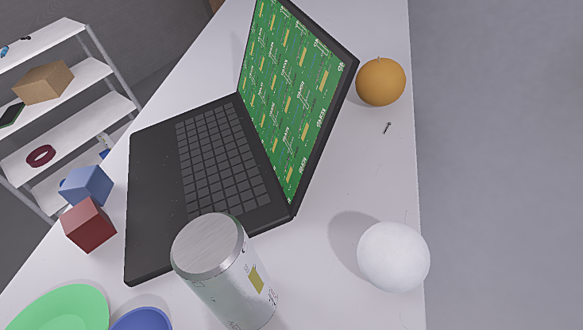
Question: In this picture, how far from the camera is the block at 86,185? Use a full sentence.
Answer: The distance from the camera to the block at 86,185 is 19.9 in.

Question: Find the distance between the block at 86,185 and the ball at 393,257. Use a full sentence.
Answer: The 3D distance between the block at 86,185 and the ball at 393,257 comes to 17.4 in.

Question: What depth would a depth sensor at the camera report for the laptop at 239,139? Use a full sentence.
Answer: Along the camera's viewing axis, the laptop at 239,139 is 21.9 in out.

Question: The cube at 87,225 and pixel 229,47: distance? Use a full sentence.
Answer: A string stretched from the cube at 87,225 to pixel 229,47 would measure 21.4 in.

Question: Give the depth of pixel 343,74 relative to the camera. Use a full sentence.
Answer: The image puts pixel 343,74 at a depth of 13.1 in.

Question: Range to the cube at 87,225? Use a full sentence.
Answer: Along the camera's viewing axis, the cube at 87,225 is 17.9 in out.

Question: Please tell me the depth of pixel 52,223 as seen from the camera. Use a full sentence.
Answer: The estimated depth of pixel 52,223 from the camera is 51.0 in.

